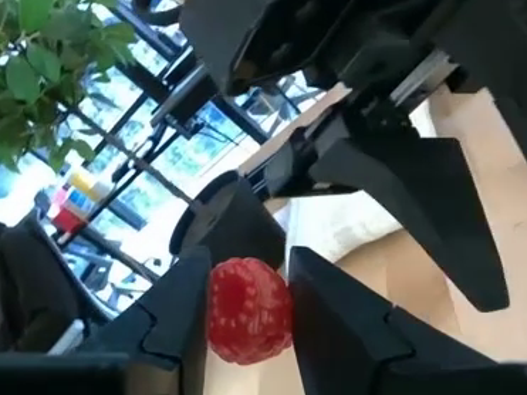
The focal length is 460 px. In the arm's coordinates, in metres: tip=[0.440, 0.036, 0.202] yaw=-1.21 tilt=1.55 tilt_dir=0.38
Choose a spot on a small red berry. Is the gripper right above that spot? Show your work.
Small red berry: at (247, 313)
Going straight down, the gripper lands at: (250, 266)
Gap right in the picture ≈ -0.003 m
Gap up in the picture ≈ -0.014 m
Picture right, in the arm's axes = (cos(yaw), sin(yaw)) = (cos(-1.21), sin(-1.21)) = (0.353, -0.936)
Picture up, in the arm's axes = (-sin(yaw), cos(yaw)) = (0.936, 0.353)
Move = gap right * picture right + gap up * picture up = -0.003 * (0.353, -0.936) + (-0.014) * (0.936, 0.353) = (-0.014, -0.002) m
New position = tip + move = (0.440, 0.036) + (-0.014, -0.002) = (0.426, 0.034) m
Distance to move = sqrt((-0.014)^2 + (-0.002)^2) = 0.014 m
Lined up (within 0.02 m)? 0.014 < 0.02, so yes
